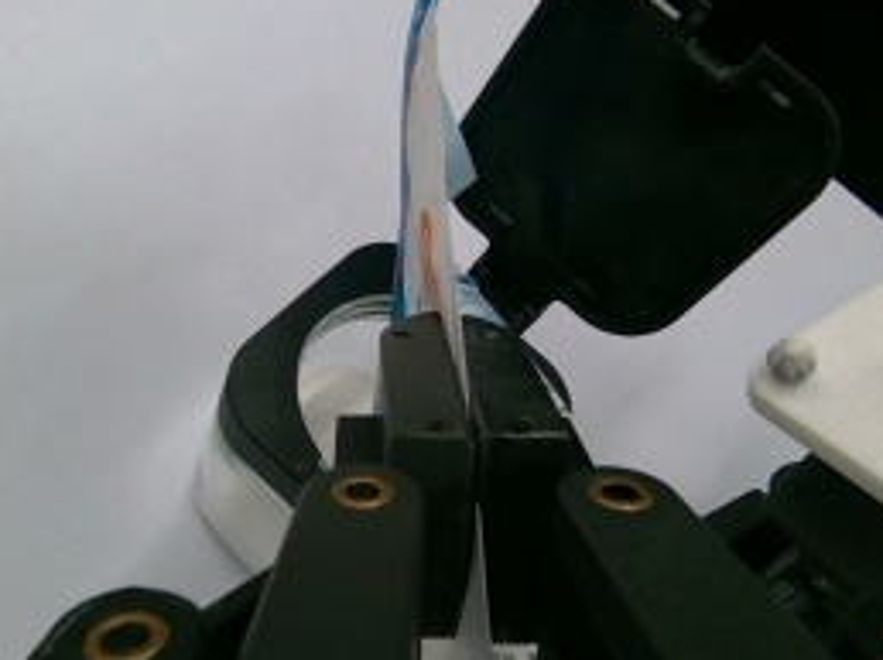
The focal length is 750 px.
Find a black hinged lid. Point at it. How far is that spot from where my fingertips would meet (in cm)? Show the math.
Where the fingertips would meet: pixel (436, 379), depth ~ 11.2 cm
Black hinged lid: pixel (655, 152), depth ~ 16.8 cm
Forward = object depth - fingertip depth = 16.8 - 11.2 = 5.6 cm
Right of the fingertips ~ 5.5 cm
Down from the fingertips ~ -5.1 cm
Total distance = sqrt(forward**2 + right**2 + down**2) = sqrt(5.6**2 + 5.5**2 + (-5.1)**2) = 9.4 cm
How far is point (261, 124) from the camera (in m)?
0.314
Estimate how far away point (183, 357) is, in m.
0.254
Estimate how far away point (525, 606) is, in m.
0.085
